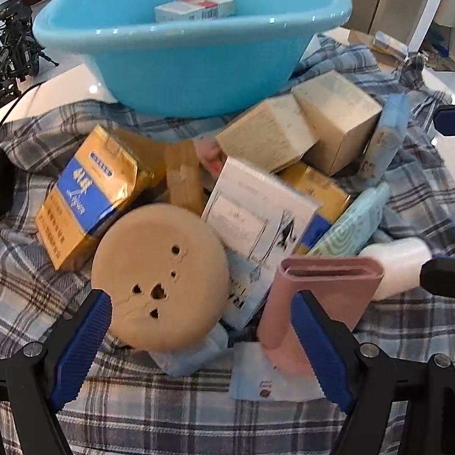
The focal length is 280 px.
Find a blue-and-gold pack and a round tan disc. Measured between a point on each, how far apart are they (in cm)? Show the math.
Blue-and-gold pack: at (89, 194), depth ≈ 15.9 cm
Round tan disc: at (161, 275), depth ≈ 14.1 cm
Offset across the image ≈ 6.5 cm
Depth offset = 15.9 − 14.1 = 1.8 cm
Total distance = √(offset across the image² + depth offset²) = √(6.5² + 1.8²) = 6.7 cm
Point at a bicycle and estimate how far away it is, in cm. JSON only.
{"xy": [7, 44], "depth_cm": 92.2}
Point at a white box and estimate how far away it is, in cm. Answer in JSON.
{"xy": [256, 221], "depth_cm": 14.1}
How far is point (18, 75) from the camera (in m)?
1.16
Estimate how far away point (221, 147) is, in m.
0.20
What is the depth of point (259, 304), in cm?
14.7
